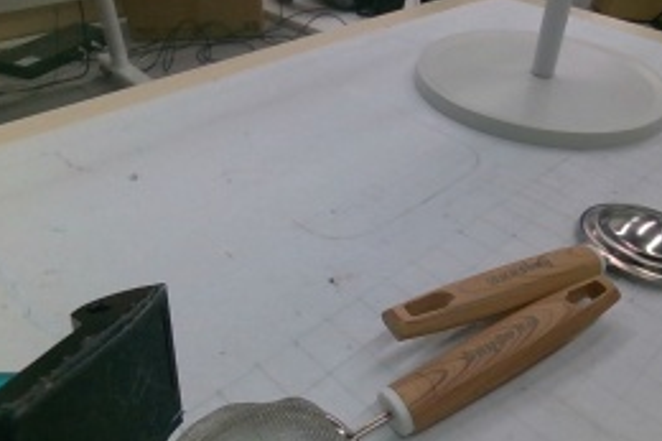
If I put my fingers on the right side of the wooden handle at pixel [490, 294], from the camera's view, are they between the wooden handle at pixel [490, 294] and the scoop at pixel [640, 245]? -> yes
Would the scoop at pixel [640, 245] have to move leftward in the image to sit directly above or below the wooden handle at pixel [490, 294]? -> yes
